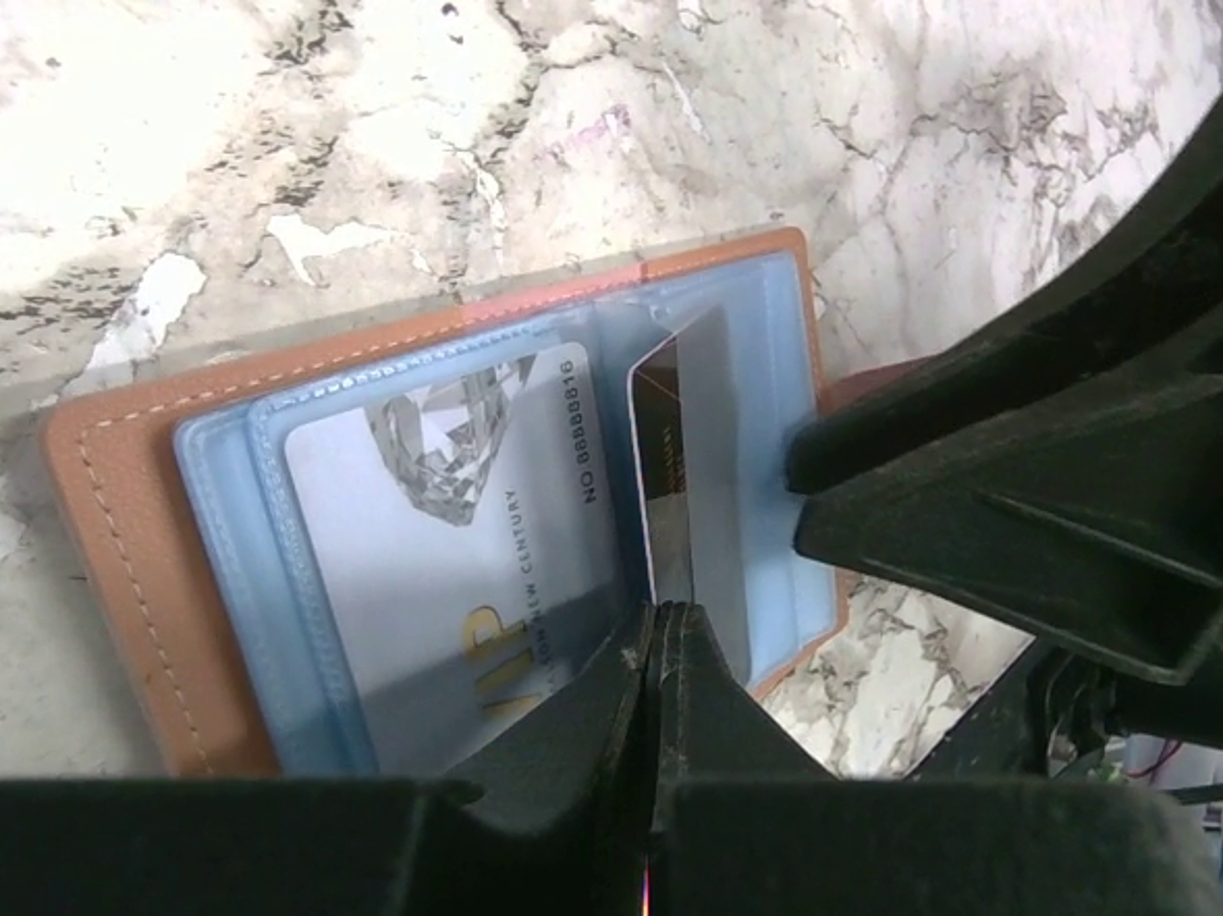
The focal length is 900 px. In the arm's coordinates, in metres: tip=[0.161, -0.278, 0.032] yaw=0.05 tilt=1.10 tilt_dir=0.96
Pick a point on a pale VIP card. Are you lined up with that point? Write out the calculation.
Pale VIP card: pixel (447, 478)
Spot straight below the gripper: (552, 602)
Error right in the picture ≈ -0.030 m
Error up in the picture ≈ 0.025 m
Picture right, in the arm's axes = (cos(yaw), sin(yaw)) = (cos(0.05), sin(0.05)) = (0.999, 0.050)
Picture up, in the arm's axes = (-sin(yaw), cos(yaw)) = (-0.050, 0.999)
Move = error right · picture right + error up · picture up = -0.030 · (0.999, 0.050) + 0.025 · (-0.050, 0.999) = (-0.031, 0.023) m
Goal = tip + move = (0.161, -0.278) + (-0.031, 0.023) = (0.130, -0.255) m
Distance to move = √((-0.031)² + 0.023²) = 0.039 m
Lined up (within 0.02 m)? 0.039 ≥ 0.02, so no
